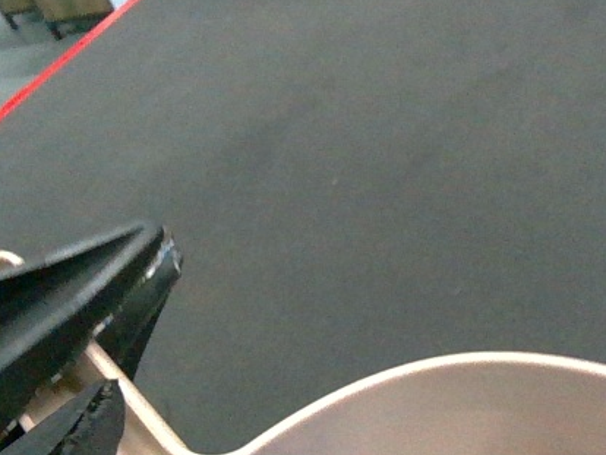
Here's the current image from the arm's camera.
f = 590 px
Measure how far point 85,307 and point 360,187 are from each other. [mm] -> 411 mm
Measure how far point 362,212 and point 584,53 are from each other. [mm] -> 306 mm
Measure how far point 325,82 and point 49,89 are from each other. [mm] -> 540 mm
